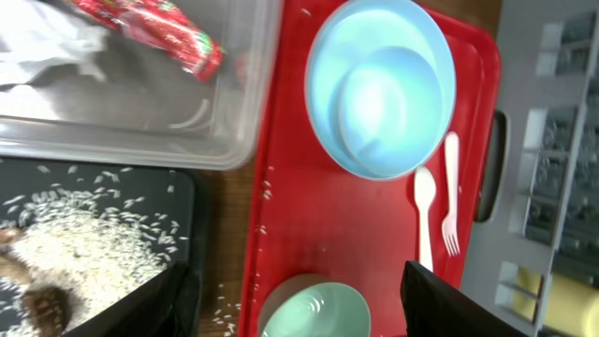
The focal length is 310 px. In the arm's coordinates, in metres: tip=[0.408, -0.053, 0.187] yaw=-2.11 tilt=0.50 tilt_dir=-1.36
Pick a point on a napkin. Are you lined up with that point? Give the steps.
Napkin: at (38, 47)
Spot straight below the gripper: (218, 180)
Gap right in the image ≈ -0.113 m
Gap up in the image ≈ 0.097 m
Image right, in the arm's axes = (cos(yaw), sin(yaw)) = (cos(-2.11), sin(-2.11)) = (-0.513, -0.858)
Image up, in the arm's axes = (-sin(yaw), cos(yaw)) = (0.858, -0.513)
Move = gap right × image right + gap up × image up = -0.113 × (-0.513, -0.858) + 0.097 × (0.858, -0.513) = (0.141, 0.047) m
Target = tip + move = (0.408, -0.053) + (0.141, 0.047) = (0.549, -0.006) m
Length of the move = √(0.141² + 0.047²) = 0.149 m
Lined up (within 0.02 m)? 0.149 ≥ 0.02, so no
